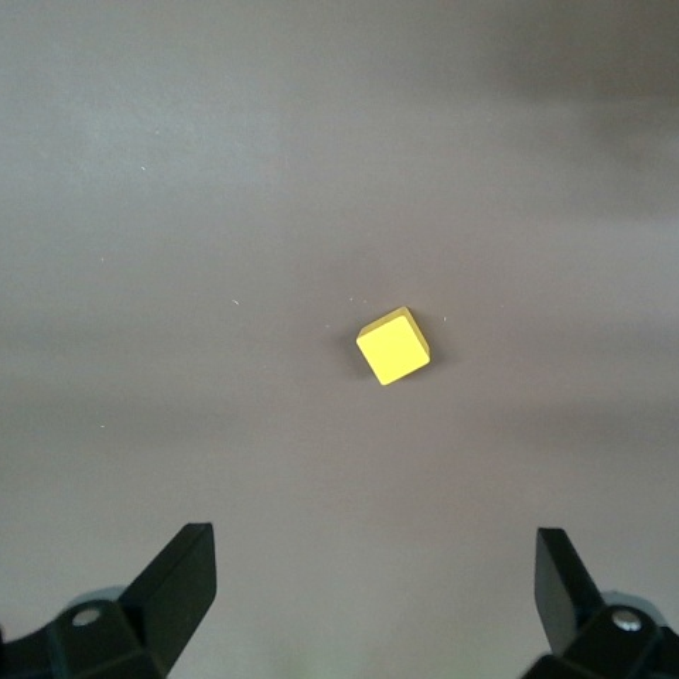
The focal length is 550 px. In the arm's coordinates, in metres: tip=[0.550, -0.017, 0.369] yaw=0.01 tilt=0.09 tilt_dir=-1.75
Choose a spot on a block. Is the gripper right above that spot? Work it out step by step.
Block: pixel (392, 345)
Spot straight below the gripper: (406, 336)
Gap right in the picture ≈ -0.012 m
Gap up in the picture ≈ -0.009 m
Picture right, in the arm's axes = (cos(yaw), sin(yaw)) = (cos(0.01), sin(0.01)) = (1.000, 0.010)
Picture up, in the arm's axes = (-sin(yaw), cos(yaw)) = (-0.010, 1.000)
Move = gap right × picture right + gap up × picture up = -0.012 × (1.000, 0.010) + (-0.009) × (-0.010, 1.000) = (-0.012, -0.009) m
Goal = tip + move = (0.550, -0.017) + (-0.012, -0.009) = (0.538, -0.026) m
Distance to move = √((-0.012)² + (-0.009)²) = 0.015 m
Lined up (within 0.02 m)? 0.015 < 0.02, so yes
